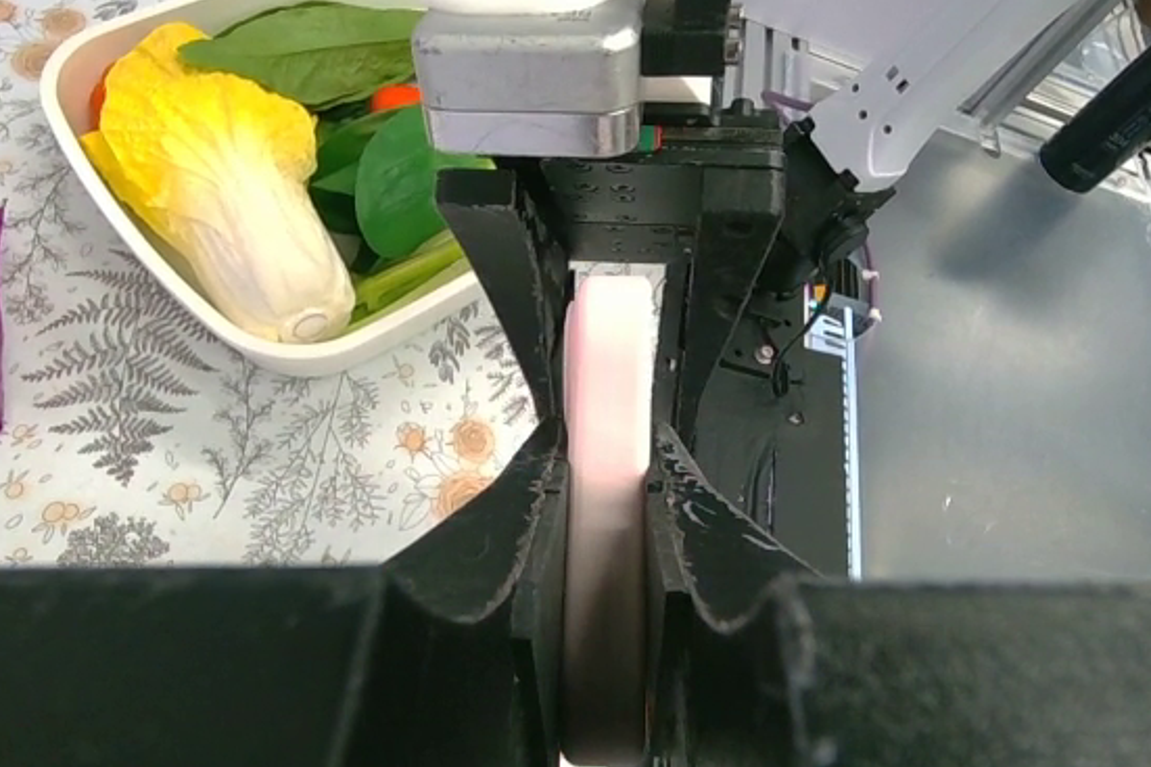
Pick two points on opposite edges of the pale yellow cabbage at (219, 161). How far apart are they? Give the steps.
Real size ≈ 20.3 cm
Opposite edges: (125, 57), (351, 309)
Size in pixels = √((351 - 125)² + (309 - 57)²) = 338 px
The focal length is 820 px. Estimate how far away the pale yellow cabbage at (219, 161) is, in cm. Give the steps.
Distance from the camera = focal length · real size / size in pixels = 820 · 20.3 / 338 = 49.2 cm
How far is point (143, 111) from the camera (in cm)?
46.4
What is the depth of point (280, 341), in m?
0.449
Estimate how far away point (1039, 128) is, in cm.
89.9
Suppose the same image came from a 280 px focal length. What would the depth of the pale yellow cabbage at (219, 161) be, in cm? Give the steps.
Distance from the camera = focal length · real size / size in pixels = 280 · 20.3 / 338 = 16.8 cm
